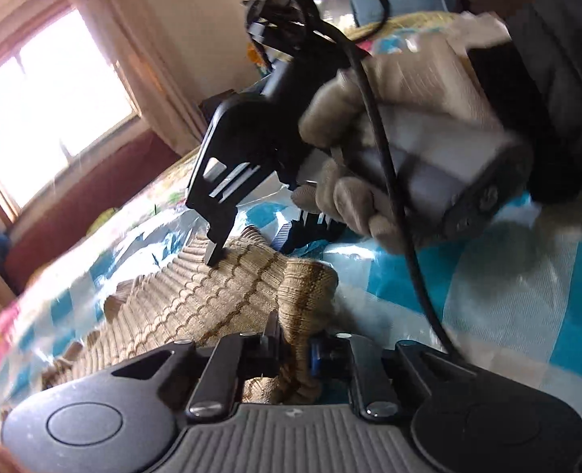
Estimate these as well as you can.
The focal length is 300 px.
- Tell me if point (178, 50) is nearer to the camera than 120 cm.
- Nope
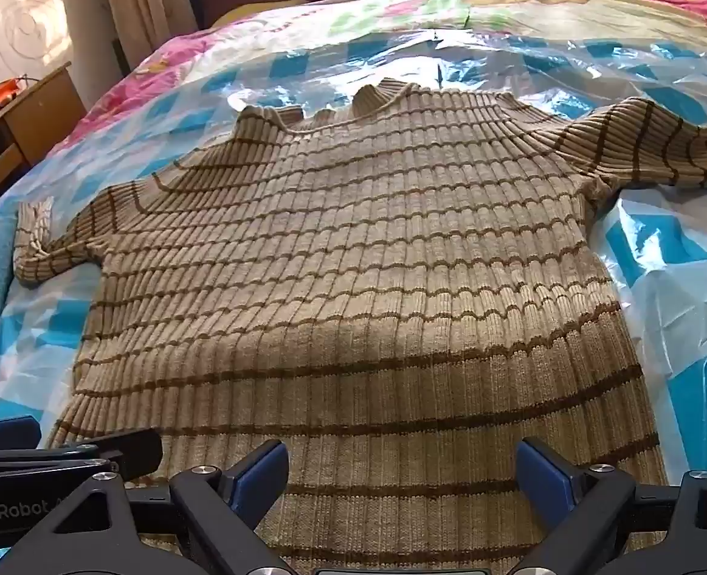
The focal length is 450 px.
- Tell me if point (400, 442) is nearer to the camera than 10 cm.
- Nope
